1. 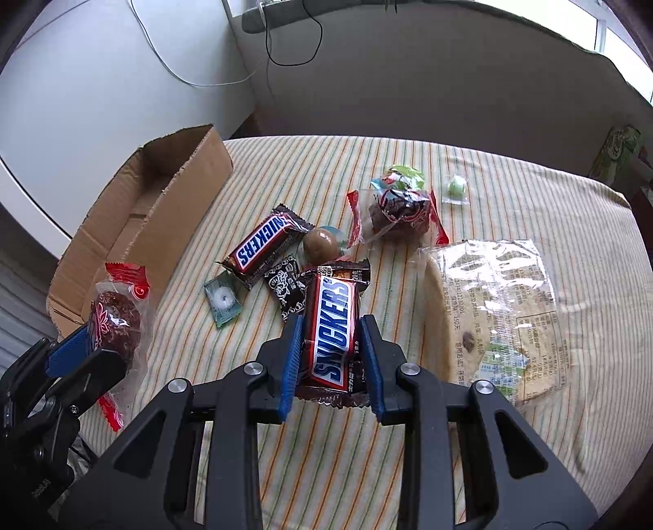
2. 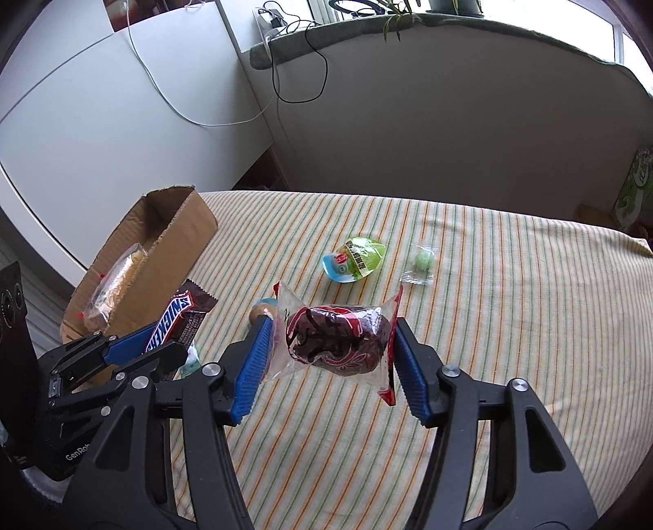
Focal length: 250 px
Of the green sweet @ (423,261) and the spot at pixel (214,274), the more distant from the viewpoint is the spot at pixel (214,274).
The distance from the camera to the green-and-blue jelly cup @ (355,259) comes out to 20 cm.
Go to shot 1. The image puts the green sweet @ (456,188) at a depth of 20 cm.
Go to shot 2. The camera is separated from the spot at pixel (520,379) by 6 cm.
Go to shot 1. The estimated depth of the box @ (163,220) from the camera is 18 cm.
